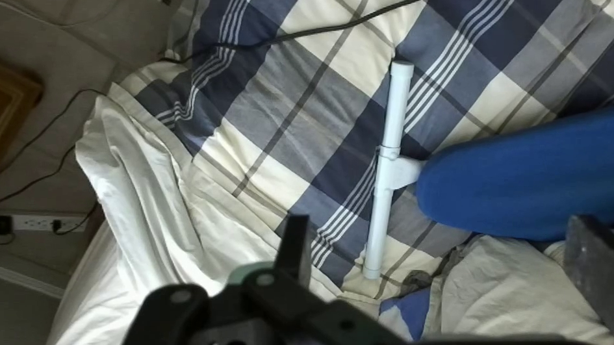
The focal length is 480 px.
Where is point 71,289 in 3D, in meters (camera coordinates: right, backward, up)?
(-0.419, -0.894, -0.210)

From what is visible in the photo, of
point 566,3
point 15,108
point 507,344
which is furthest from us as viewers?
point 15,108

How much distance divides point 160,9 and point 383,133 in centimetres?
74.6

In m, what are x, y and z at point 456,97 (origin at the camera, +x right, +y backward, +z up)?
(0.222, -0.691, 0.111)

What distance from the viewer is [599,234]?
13.2cm

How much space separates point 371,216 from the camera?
764 millimetres

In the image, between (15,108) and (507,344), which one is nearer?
(507,344)

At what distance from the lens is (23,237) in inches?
54.27

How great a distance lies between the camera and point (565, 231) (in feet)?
2.569

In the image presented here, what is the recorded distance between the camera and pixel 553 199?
74.3 cm

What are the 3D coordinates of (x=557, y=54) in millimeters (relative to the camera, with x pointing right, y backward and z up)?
(371, -677, 176)

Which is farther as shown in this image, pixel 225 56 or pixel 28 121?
pixel 28 121

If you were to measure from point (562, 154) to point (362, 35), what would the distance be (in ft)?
1.156

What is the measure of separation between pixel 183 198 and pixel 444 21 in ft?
1.472

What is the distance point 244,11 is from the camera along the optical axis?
664mm

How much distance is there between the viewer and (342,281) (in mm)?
801

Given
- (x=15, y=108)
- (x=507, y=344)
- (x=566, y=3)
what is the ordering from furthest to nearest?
(x=15, y=108)
(x=566, y=3)
(x=507, y=344)

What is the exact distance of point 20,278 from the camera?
1382mm

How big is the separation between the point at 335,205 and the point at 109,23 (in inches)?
31.22

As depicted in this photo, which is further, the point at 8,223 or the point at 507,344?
the point at 8,223

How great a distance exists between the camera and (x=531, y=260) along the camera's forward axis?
0.769 metres

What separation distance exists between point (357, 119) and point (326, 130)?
0.048m

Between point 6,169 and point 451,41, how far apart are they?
1184mm
